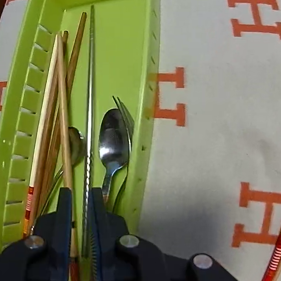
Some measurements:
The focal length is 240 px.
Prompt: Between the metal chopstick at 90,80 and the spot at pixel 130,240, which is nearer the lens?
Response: The spot at pixel 130,240 is nearer the lens.

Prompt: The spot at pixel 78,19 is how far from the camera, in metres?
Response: About 0.210 metres.

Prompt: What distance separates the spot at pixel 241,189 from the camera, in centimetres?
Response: The spot at pixel 241,189 sits about 15.3 centimetres away.

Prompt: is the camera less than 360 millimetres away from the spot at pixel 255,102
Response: Yes.

